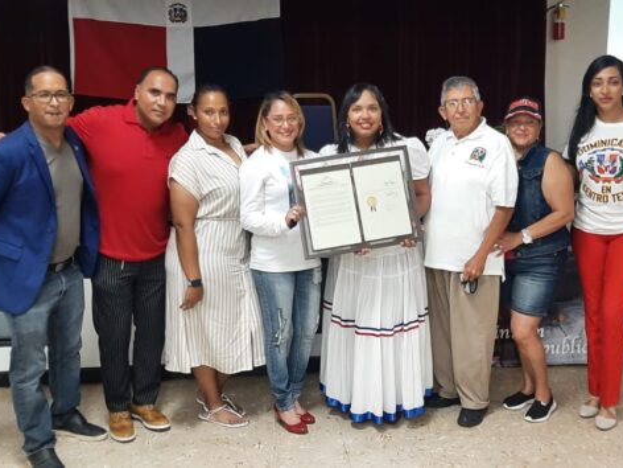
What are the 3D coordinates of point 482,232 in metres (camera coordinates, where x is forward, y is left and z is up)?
(2.49, -0.59, 0.01)

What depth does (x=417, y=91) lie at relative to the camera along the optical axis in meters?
6.42

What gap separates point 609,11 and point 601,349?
4.55 m

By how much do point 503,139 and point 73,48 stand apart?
4249mm

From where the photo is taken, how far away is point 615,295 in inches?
101

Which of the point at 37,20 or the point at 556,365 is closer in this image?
the point at 556,365

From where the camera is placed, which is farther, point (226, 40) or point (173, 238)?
point (226, 40)

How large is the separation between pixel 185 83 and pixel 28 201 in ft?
12.3

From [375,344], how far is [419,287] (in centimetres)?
26

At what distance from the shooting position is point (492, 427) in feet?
8.83

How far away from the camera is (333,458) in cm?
250

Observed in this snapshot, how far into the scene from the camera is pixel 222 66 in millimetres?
5887

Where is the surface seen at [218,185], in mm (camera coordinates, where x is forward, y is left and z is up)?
(2429, 309, 160)

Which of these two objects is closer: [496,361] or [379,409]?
[379,409]

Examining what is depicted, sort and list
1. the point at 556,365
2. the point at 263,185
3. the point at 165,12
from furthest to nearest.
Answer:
1. the point at 165,12
2. the point at 556,365
3. the point at 263,185

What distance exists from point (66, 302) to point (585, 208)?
1.86 metres

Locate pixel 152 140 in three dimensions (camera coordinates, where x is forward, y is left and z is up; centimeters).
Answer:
(244, 53, 31)

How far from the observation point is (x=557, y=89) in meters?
6.51

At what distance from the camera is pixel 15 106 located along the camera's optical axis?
6.09 meters

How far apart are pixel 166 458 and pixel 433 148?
1444 millimetres

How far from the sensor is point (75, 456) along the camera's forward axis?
2560 millimetres

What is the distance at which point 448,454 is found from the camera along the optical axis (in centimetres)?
250

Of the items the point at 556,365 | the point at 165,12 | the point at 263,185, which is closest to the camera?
the point at 263,185
